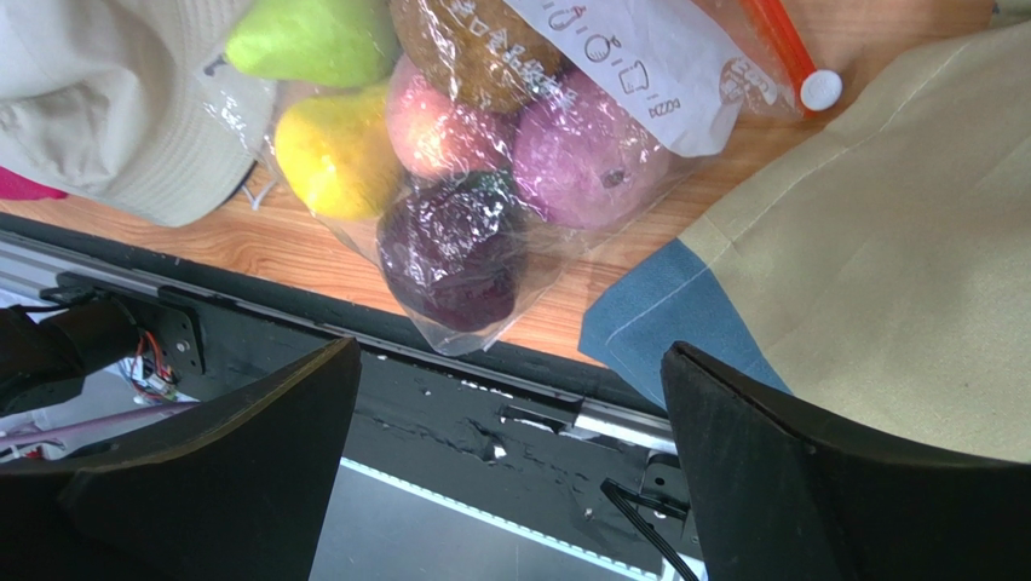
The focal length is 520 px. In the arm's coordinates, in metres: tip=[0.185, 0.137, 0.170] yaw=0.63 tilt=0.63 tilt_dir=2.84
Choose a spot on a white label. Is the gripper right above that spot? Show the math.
White label: pixel (649, 47)
Spot straight below the gripper: (615, 229)
Gap right in the picture ≈ 0.017 m
Gap up in the picture ≈ 0.081 m
Picture right, in the arm's axes = (cos(yaw), sin(yaw)) = (cos(0.63), sin(0.63)) = (0.808, 0.589)
Picture up, in the arm's axes = (-sin(yaw), cos(yaw)) = (-0.589, 0.808)
Move = gap right × picture right + gap up × picture up = 0.017 × (0.808, 0.589) + 0.081 × (-0.589, 0.808) = (-0.034, 0.075) m
New position = tip + move = (0.185, 0.137) + (-0.034, 0.075) = (0.151, 0.212) m
Distance to move = √((-0.034)² + 0.075²) = 0.082 m
Lined up (within 0.02 m)? 0.082 ≥ 0.02, so no
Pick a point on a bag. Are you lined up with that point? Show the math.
Bag: pixel (495, 124)
Spot straight below the gripper: (615, 229)
Gap right in the picture ≈ -0.038 m
Gap up in the picture ≈ 0.055 m
Picture right, in the arm's axes = (cos(yaw), sin(yaw)) = (cos(0.63), sin(0.63)) = (0.808, 0.589)
Picture up, in the arm's axes = (-sin(yaw), cos(yaw)) = (-0.589, 0.808)
Move = gap right × picture right + gap up × picture up = -0.038 × (0.808, 0.589) + 0.055 × (-0.589, 0.808) = (-0.063, 0.022) m
New position = tip + move = (0.185, 0.137) + (-0.063, 0.022) = (0.122, 0.159) m
Distance to move = √((-0.063)² + 0.022²) = 0.067 m
Lined up (within 0.02 m)? 0.067 ≥ 0.02, so no
